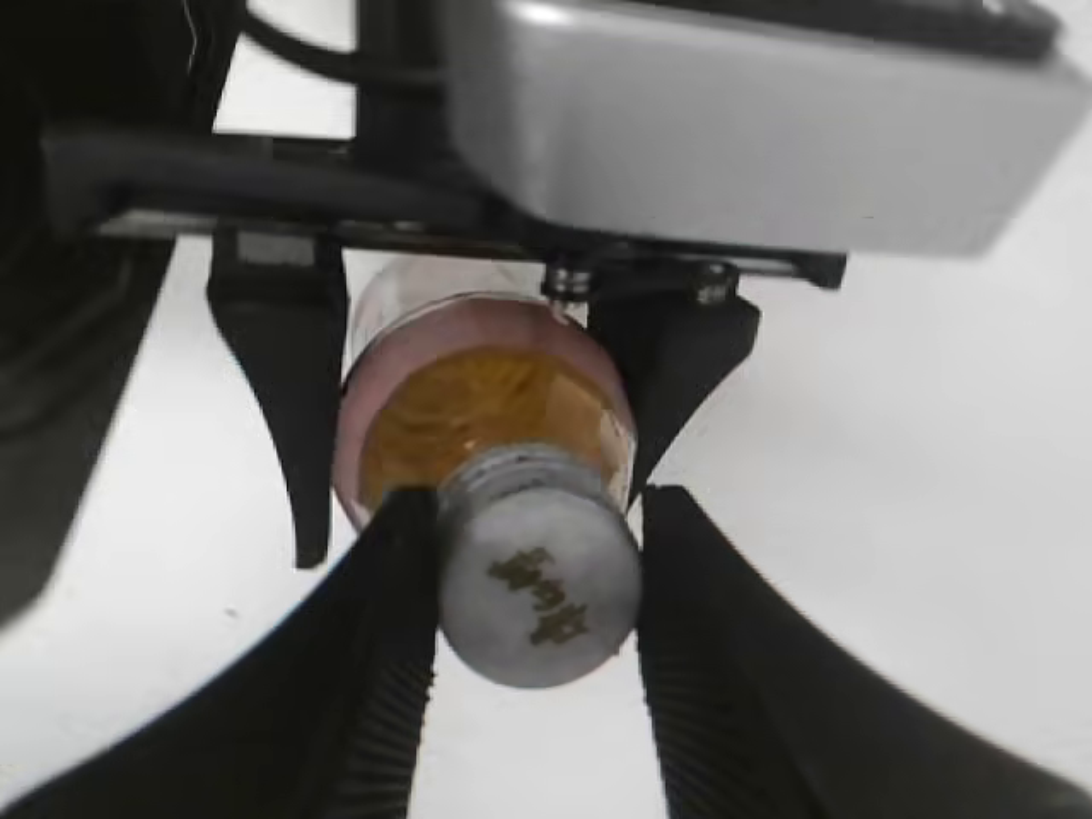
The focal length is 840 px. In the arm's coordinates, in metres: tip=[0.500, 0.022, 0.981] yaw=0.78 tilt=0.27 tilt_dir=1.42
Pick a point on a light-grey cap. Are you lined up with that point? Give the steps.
Light-grey cap: at (538, 586)
Spot straight below the gripper: (542, 553)
Offset right in the image ≈ -0.004 m
Offset up in the image ≈ 0.002 m
Image right, in the arm's axes = (cos(yaw), sin(yaw)) = (cos(0.78), sin(0.78)) = (0.711, 0.703)
Image up, in the arm's axes = (-sin(yaw), cos(yaw)) = (-0.703, 0.711)
Move = offset right · image right + offset up · image up = -0.004 · (0.711, 0.703) + 0.002 · (-0.703, 0.711) = (-0.004, -0.001) m
Goal = tip + move = (0.500, 0.022) + (-0.004, -0.001) = (0.496, 0.021) m
Distance to move = √((-0.004)² + (-0.001)²) = 0.004 m
Lined up (within 0.02 m)? 0.004 < 0.02, so yes
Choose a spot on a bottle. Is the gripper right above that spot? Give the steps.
Bottle: at (463, 418)
Spot straight below the gripper: (542, 553)
Offset right in the image ≈ -0.007 m
Offset up in the image ≈ 0.011 m
Image right, in the arm's axes = (cos(yaw), sin(yaw)) = (cos(0.78), sin(0.78)) = (0.711, 0.703)
Image up, in the arm's axes = (-sin(yaw), cos(yaw)) = (-0.703, 0.711)
Move = offset right · image right + offset up · image up = -0.007 · (0.711, 0.703) + 0.011 · (-0.703, 0.711) = (-0.013, 0.003) m
Goal = tip + move = (0.500, 0.022) + (-0.013, 0.003) = (0.487, 0.025) m
Distance to move = √((-0.013)² + 0.003²) = 0.013 m
Lined up (within 0.02 m)? 0.013 < 0.02, so yes
